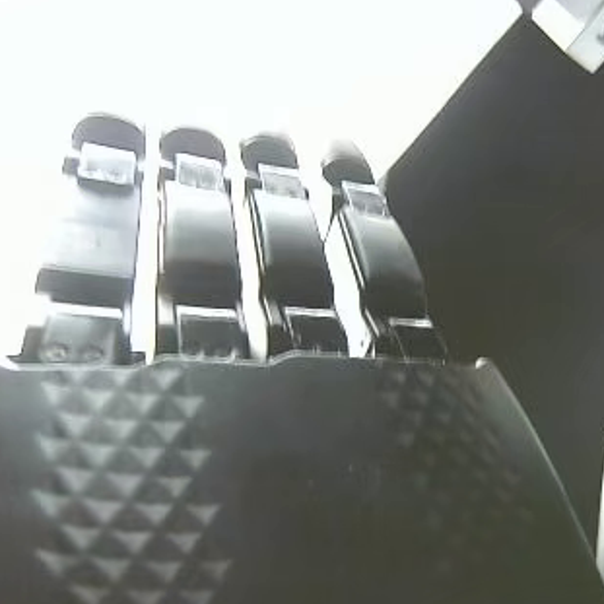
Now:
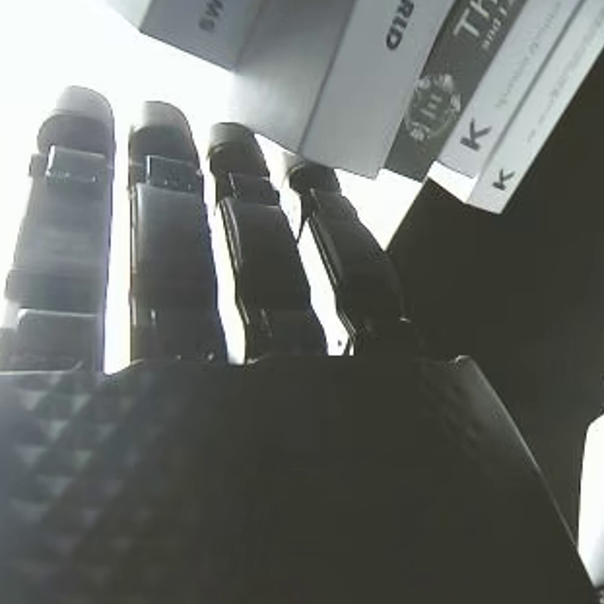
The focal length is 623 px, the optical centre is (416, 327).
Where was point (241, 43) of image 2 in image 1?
out of view
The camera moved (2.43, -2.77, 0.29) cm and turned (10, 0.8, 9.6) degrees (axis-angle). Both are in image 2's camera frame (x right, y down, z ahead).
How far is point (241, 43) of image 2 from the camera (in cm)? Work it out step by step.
Match in image 1: out of view, so can't triangulate
Depth by eye ≈ 16.8 cm
